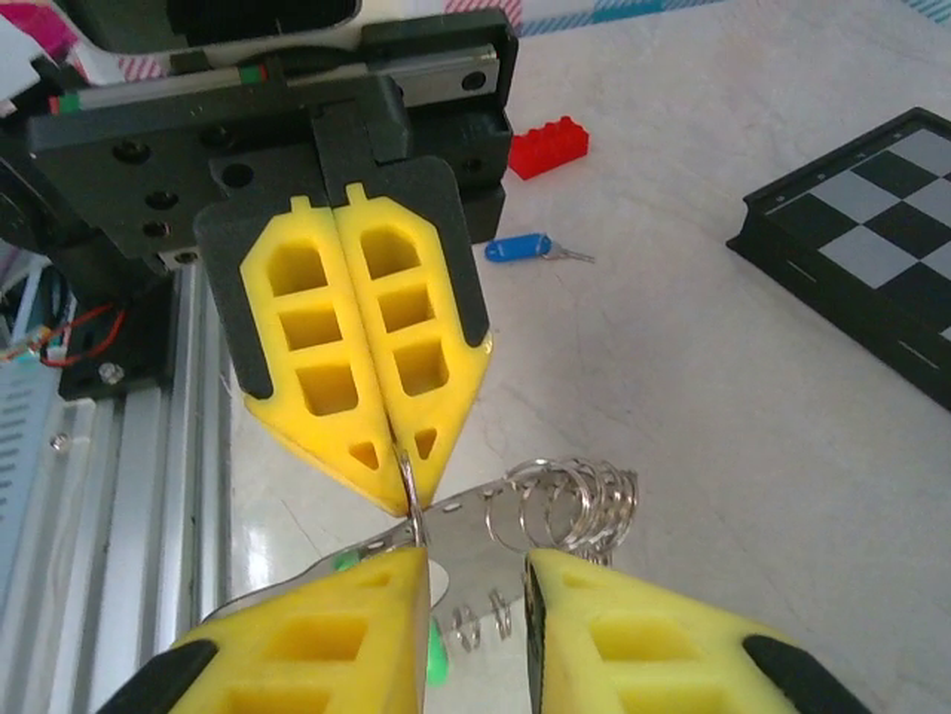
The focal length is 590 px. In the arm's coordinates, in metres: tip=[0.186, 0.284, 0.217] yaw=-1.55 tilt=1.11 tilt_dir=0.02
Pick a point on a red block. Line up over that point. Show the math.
Red block: at (547, 146)
Where the gripper would land: below the image
Offset right in the image ~ 0.059 m
Offset up in the image ~ 0.393 m
Image right, in the arm's axes = (cos(yaw), sin(yaw)) = (cos(-1.55), sin(-1.55)) = (0.021, -1.000)
Image up, in the arm's axes = (-sin(yaw), cos(yaw)) = (1.000, 0.021)
Move = offset right * image right + offset up * image up = 0.059 * (0.021, -1.000) + 0.393 * (1.000, 0.021) = (0.394, -0.051) m
Target = tip + move = (0.186, 0.284) + (0.394, -0.051) = (0.580, 0.233) m
Distance to move = sqrt(0.394**2 + (-0.051)**2) = 0.397 m
Lined up to begin with (within 0.02 m)? 0.397 >= 0.02, so no
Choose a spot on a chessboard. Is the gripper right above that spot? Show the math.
Chessboard: at (877, 252)
Where the gripper would land: below the image
Offset right in the image ~ 0.244 m
Offset up in the image ~ 0.235 m
Image right, in the arm's axes = (cos(yaw), sin(yaw)) = (cos(-1.55), sin(-1.55)) = (0.021, -1.000)
Image up, in the arm's axes = (-sin(yaw), cos(yaw)) = (1.000, 0.021)
Move = offset right * image right + offset up * image up = 0.244 * (0.021, -1.000) + 0.235 * (1.000, 0.021) = (0.240, -0.239) m
Target = tip + move = (0.186, 0.284) + (0.240, -0.239) = (0.426, 0.045) m
Distance to move = sqrt(0.240**2 + (-0.239)**2) = 0.339 m
Lined up (within 0.02 m)? 0.339 >= 0.02, so no
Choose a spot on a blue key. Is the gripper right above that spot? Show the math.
Blue key: at (514, 249)
Where the gripper would land: below the image
Offset right in the image ~ 0.028 m
Offset up in the image ~ 0.288 m
Image right, in the arm's axes = (cos(yaw), sin(yaw)) = (cos(-1.55), sin(-1.55)) = (0.021, -1.000)
Image up, in the arm's axes = (-sin(yaw), cos(yaw)) = (1.000, 0.021)
Move = offset right * image right + offset up * image up = 0.028 * (0.021, -1.000) + 0.288 * (1.000, 0.021) = (0.289, -0.022) m
Target = tip + move = (0.186, 0.284) + (0.289, -0.022) = (0.475, 0.262) m
Distance to move = sqrt(0.289**2 + (-0.022)**2) = 0.290 m
Lined up (within 0.02 m)? 0.290 >= 0.02, so no
